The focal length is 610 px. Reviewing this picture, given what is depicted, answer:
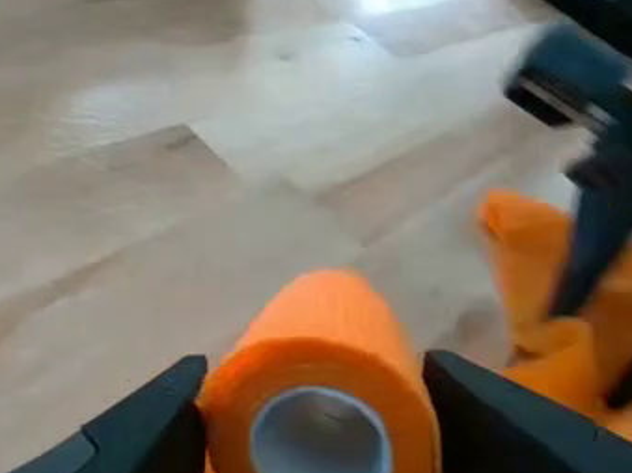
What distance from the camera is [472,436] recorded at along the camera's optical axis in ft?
0.280

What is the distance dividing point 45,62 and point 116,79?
2.9cm

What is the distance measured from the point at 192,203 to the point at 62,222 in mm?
49

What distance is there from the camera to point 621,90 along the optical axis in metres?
0.222

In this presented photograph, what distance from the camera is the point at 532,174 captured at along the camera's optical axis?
1.163ft

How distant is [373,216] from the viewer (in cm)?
26.4

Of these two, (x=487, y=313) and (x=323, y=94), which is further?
(x=323, y=94)

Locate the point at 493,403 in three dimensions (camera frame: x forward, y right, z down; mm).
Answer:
(82, 23, 22)

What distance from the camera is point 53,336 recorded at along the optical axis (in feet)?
0.528

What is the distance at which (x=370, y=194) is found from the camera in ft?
0.900

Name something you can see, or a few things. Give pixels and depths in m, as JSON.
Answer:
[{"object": "roll", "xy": [317, 423], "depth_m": 0.091}]

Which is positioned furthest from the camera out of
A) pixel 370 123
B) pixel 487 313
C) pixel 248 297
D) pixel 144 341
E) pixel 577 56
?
pixel 370 123

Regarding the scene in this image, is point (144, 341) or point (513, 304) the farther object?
point (513, 304)

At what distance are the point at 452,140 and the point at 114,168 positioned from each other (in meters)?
0.195

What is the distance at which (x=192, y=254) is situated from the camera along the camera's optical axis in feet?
0.673

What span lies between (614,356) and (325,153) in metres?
0.146

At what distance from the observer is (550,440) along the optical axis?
7.1 cm

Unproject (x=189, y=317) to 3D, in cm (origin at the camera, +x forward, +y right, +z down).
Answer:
(18.6, -4.0, 2.6)
